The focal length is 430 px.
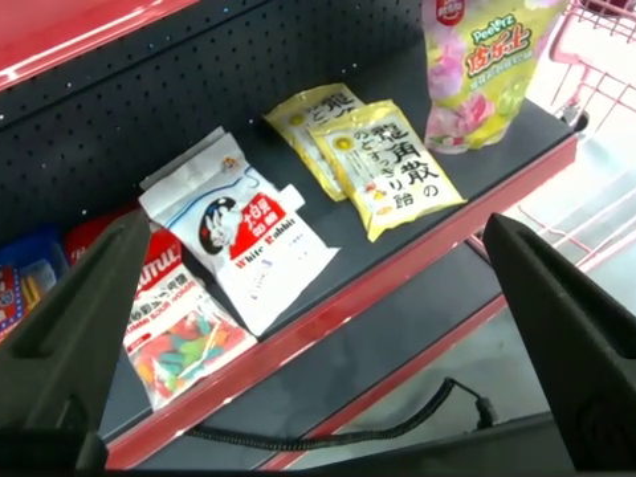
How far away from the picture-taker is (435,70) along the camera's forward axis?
515 millimetres

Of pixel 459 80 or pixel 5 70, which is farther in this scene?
pixel 459 80

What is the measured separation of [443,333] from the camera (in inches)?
35.78

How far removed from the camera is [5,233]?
52.0 centimetres

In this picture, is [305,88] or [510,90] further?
[305,88]

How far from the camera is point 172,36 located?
0.50 meters

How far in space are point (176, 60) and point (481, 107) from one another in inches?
14.95

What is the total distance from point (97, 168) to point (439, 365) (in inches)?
30.74

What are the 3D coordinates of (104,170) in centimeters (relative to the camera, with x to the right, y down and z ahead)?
(-27.9, -8.9, 55.0)

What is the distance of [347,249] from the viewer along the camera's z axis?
0.54m

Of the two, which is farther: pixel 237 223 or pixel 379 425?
pixel 379 425

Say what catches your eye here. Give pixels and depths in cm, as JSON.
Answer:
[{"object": "white bag", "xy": [235, 227], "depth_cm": 51.0}, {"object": "pink-green pouch", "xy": [480, 66], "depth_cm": 52.8}, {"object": "yellow bag", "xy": [395, 158], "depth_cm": 57.9}]

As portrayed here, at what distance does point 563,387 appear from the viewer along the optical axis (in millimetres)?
96

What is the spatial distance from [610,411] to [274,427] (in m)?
0.82

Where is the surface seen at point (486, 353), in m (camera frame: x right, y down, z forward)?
(0.366, 0.251, 0.978)

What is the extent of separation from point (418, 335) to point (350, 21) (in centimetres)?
59.8

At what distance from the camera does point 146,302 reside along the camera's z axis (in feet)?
1.55

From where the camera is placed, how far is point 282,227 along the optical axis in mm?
518
